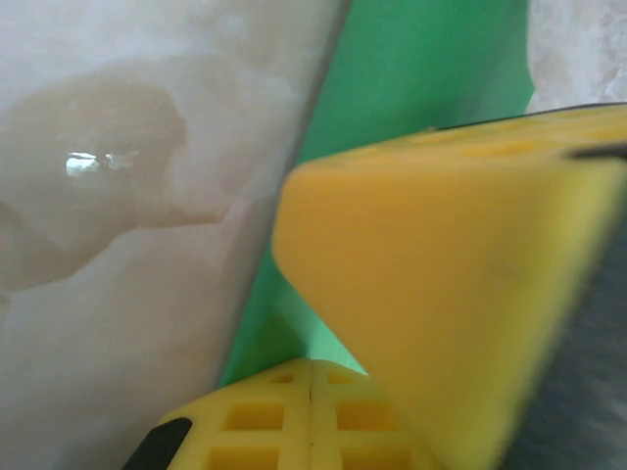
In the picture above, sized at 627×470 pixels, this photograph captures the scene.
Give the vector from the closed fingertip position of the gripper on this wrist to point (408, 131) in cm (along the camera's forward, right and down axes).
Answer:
(0.7, 2.6, -6.2)

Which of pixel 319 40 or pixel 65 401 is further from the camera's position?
pixel 319 40

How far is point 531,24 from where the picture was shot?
0.482ft

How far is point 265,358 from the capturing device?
0.084m

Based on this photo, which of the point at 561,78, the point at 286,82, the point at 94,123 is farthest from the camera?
the point at 561,78

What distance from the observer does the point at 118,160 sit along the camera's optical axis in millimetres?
60

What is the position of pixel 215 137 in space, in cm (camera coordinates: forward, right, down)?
(7.0, -1.7, -1.8)

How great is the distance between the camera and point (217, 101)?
0.069m

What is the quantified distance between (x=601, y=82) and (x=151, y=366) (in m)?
0.269

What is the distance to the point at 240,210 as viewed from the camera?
0.076 metres

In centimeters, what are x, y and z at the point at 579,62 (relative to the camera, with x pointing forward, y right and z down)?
(18.8, 13.4, -8.7)

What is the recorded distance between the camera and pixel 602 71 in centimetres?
21.5

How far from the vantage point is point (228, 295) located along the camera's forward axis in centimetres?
7.7

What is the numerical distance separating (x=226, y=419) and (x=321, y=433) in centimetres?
1.8

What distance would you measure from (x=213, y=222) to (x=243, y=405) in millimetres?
35

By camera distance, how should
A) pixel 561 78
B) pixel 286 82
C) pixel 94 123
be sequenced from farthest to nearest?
pixel 561 78 > pixel 286 82 > pixel 94 123

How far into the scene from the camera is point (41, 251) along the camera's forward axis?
0.055 meters

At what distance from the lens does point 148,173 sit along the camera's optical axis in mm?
63

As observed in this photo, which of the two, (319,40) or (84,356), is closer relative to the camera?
(84,356)

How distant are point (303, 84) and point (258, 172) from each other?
2.1cm

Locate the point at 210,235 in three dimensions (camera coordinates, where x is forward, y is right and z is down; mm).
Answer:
(72, -18, -1)

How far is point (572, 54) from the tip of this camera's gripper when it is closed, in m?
0.194

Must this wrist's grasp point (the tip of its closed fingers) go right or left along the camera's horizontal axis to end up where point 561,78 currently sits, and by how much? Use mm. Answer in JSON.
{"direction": "right", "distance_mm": 117}

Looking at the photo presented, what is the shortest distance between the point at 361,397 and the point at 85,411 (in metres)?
0.048

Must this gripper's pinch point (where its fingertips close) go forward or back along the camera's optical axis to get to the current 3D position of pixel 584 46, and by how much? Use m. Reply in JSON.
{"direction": "forward", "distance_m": 0.095}
